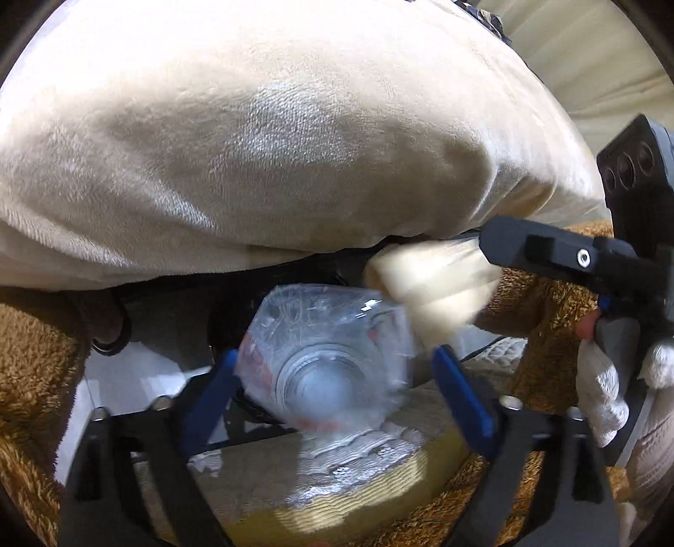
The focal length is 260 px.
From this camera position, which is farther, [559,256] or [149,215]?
[149,215]

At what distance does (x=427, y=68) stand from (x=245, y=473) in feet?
1.314

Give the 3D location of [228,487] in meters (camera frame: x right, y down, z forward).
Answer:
(-0.120, 0.225, 0.198)

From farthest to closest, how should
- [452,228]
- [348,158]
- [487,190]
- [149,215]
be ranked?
[452,228], [487,190], [348,158], [149,215]

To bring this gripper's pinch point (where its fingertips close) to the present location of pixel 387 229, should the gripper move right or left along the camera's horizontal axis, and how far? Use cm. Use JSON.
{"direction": "right", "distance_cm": 3.9}

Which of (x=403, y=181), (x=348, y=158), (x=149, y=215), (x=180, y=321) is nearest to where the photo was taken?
(x=149, y=215)

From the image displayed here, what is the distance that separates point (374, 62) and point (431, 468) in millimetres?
338

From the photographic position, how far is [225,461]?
0.847 feet

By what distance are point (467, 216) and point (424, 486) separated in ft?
0.894

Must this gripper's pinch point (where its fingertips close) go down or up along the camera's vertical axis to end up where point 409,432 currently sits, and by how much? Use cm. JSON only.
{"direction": "down", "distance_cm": 16.7}

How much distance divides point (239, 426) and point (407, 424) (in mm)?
295

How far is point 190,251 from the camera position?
121 mm

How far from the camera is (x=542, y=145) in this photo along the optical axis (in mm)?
178

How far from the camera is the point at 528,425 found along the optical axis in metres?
0.056

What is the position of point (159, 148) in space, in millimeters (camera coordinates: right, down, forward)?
(-60, -44, 62)

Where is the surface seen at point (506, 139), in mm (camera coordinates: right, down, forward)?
(122, -103, 139)

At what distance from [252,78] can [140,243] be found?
8.6cm

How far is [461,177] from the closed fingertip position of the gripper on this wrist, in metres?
0.131

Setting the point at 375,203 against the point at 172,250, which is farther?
the point at 375,203

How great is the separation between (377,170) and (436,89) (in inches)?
2.23

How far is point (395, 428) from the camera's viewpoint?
0.318 metres

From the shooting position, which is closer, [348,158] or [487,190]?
[348,158]

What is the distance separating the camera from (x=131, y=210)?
0.244 feet

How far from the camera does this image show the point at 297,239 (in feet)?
0.539

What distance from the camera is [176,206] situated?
87 mm

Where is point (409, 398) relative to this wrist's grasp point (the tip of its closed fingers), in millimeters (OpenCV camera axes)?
(126, 174, 289)

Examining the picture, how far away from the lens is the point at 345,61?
0.076 m
